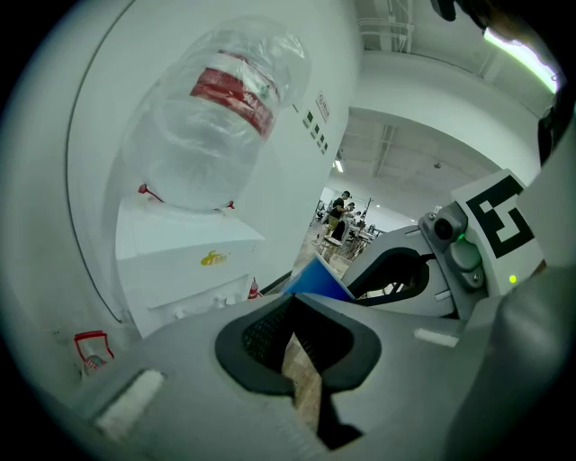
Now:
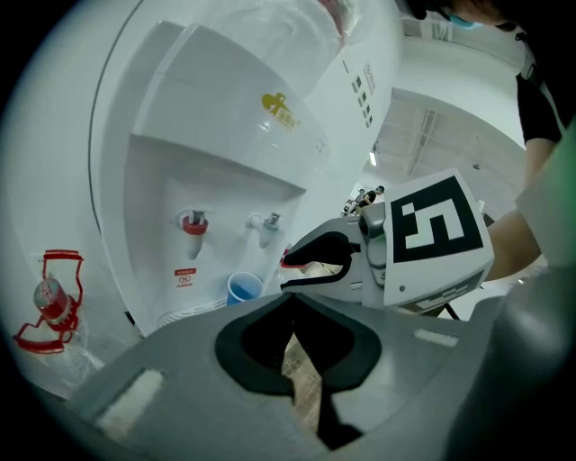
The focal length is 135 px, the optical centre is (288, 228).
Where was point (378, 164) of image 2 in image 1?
[345, 170]
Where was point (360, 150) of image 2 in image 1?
[318, 174]
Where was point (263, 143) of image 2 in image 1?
[210, 277]
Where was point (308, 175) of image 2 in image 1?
[247, 266]
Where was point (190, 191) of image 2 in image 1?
[178, 302]
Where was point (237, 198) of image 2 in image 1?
[204, 292]
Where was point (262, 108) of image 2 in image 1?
[203, 265]
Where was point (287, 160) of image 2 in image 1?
[229, 272]
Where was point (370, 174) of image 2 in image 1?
[338, 179]
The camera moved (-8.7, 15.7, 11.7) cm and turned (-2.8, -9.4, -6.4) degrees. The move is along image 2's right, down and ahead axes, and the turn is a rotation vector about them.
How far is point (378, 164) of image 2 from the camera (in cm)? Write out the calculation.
In image 1: (345, 170)
Lens distortion: too large to triangulate
Depth ~ 428.8 cm
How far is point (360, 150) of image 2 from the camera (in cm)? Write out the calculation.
In image 1: (318, 174)
Lens distortion: too large to triangulate
Depth ~ 96.2 cm
